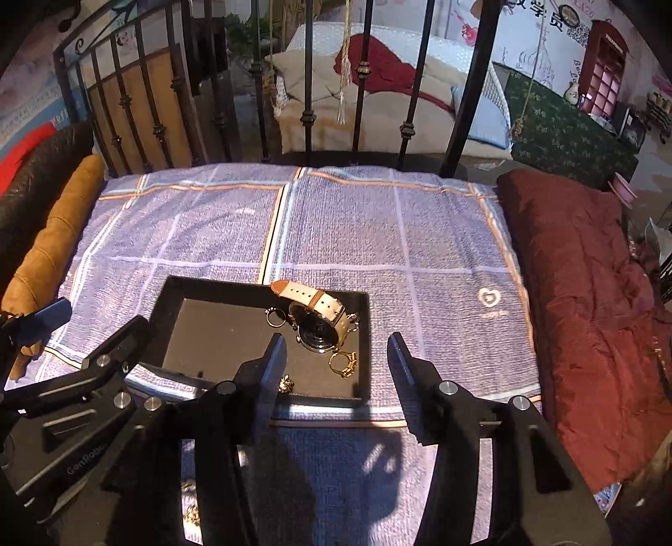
Hey, which is nearer the camera, the spot at pixel (297,174) or the spot at pixel (114,321)?
(a) the spot at pixel (297,174) (b) the spot at pixel (114,321)
b

Can you tell me whether the spot at pixel (116,326) or the spot at pixel (470,84) is closer to the camera?
(a) the spot at pixel (116,326) (b) the spot at pixel (470,84)
a

The spot at pixel (216,211) vs the spot at pixel (333,395), which is nearer the lens?
(a) the spot at pixel (216,211) (b) the spot at pixel (333,395)
b

Can you see whether the black tray at pixel (168,294) or the spot at pixel (316,101) is farther from the camera?
(a) the black tray at pixel (168,294) (b) the spot at pixel (316,101)
b

What's the as-the-crow-flies distance from the black tray at pixel (168,294) to the spot at pixel (297,174)?
(a) 16.5 cm (b) 43.3 cm (c) 26.8 cm
c

